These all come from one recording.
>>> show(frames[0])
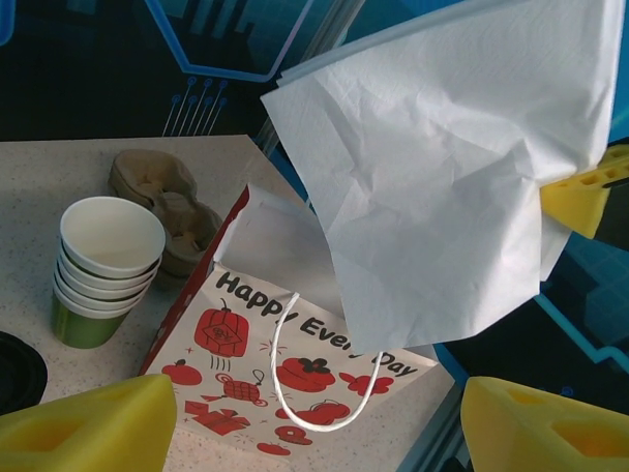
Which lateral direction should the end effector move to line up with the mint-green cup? left
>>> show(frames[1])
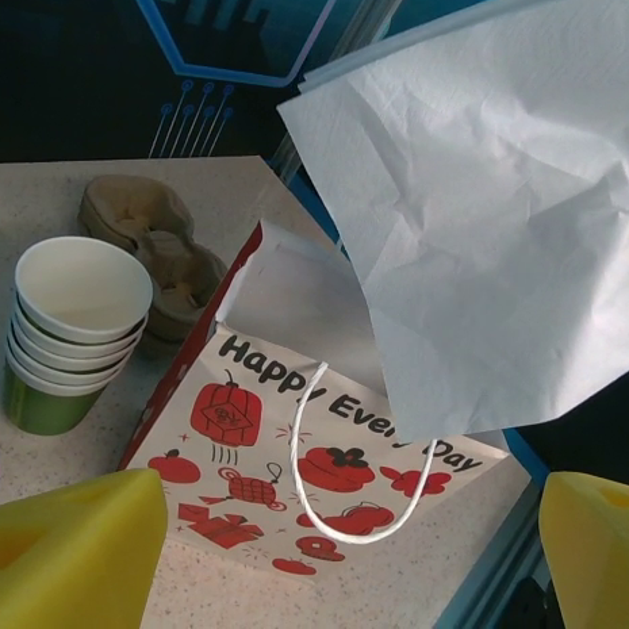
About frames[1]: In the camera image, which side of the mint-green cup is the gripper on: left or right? right
